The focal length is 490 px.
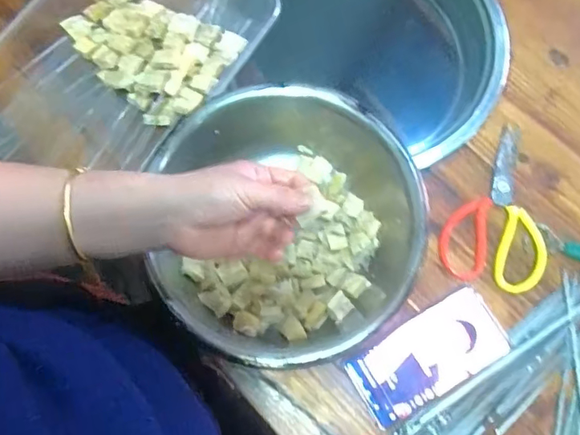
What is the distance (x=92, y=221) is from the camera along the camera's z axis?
36.8 cm

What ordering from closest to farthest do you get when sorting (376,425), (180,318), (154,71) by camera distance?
(180,318)
(376,425)
(154,71)

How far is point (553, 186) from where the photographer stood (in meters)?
0.58

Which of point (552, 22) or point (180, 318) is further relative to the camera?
point (552, 22)

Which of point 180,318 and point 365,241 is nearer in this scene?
point 180,318

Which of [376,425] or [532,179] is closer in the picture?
[376,425]

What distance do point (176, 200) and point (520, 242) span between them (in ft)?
1.28

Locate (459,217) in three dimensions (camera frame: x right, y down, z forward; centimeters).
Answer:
(19.1, 0.0, 56.3)

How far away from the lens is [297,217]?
0.40 metres

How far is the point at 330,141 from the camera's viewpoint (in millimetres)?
568

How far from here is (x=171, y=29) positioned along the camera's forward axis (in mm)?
572

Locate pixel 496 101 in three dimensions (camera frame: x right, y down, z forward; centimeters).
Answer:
(25.1, -14.1, 60.7)

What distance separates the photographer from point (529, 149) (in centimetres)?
59.4

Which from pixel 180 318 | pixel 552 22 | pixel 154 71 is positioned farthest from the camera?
pixel 552 22

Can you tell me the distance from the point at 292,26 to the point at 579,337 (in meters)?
0.62

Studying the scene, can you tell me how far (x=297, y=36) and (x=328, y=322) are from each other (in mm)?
547

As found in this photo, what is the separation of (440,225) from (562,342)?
0.17 m

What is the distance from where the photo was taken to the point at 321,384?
51.6 cm

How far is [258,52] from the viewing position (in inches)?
34.92

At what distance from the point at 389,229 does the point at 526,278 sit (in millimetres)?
162

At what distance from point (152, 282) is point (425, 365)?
0.29 metres

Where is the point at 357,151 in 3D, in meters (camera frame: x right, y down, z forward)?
(0.078, -0.077, 0.574)

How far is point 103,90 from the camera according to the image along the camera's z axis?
581 millimetres
